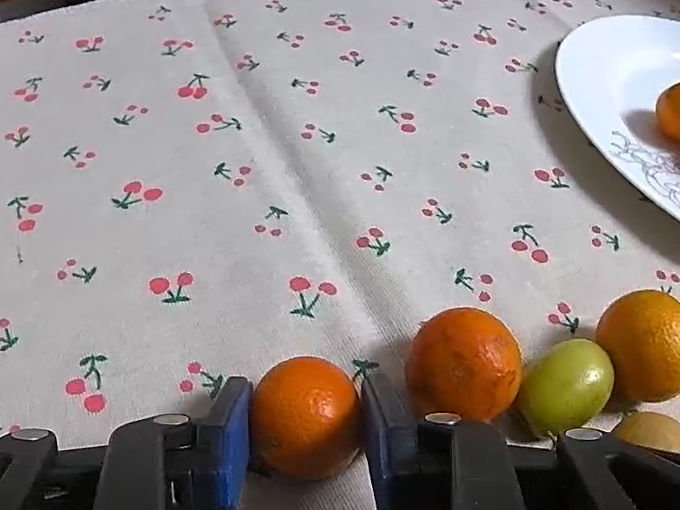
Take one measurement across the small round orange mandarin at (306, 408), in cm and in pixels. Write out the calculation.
True size ≈ 2.8 cm
Endpoints: (306, 356), (306, 480)
Apparent size = 480 - 356 = 124 px
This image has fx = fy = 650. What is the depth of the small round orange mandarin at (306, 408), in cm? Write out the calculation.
Distance = focal length · true size / apparent size = 650 · 2.8 / 124 = 14.7 cm
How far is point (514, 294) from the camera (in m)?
0.20
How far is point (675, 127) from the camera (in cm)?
25.2
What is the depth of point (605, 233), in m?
0.23
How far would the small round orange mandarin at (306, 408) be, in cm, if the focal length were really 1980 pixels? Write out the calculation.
Distance = focal length · true size / apparent size = 1980 · 2.8 / 124 = 44.7 cm
